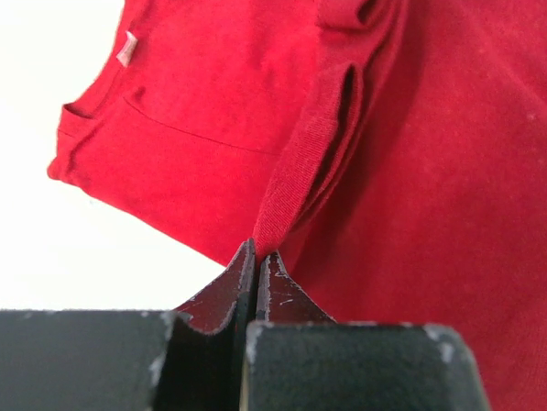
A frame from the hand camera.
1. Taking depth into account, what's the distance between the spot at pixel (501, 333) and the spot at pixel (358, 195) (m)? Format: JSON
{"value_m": 0.099}
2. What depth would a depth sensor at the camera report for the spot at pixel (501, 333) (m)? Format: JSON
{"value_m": 0.175}
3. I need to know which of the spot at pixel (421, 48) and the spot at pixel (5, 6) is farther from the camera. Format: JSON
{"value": "spot at pixel (5, 6)"}
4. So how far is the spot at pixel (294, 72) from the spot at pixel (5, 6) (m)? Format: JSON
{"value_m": 0.250}
